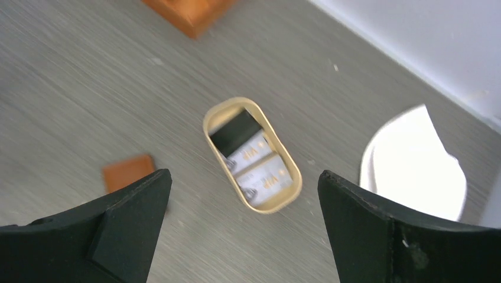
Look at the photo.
<question>How far forward must the end effector still travel before its fingertips draw even with the tan tray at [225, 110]? Tell me briefly.</question>
<answer>25 cm more.</answer>
<question>Is the gripper more to the left than the tan tray is?</question>
<answer>No</answer>
